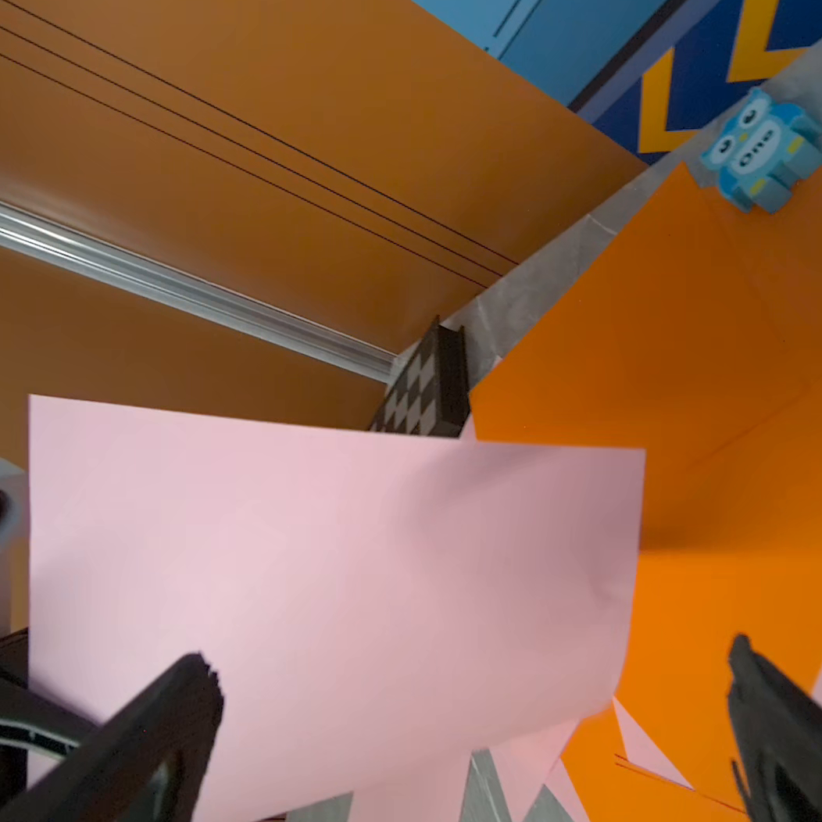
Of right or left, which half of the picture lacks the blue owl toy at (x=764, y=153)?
left
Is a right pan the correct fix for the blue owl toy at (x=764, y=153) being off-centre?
yes
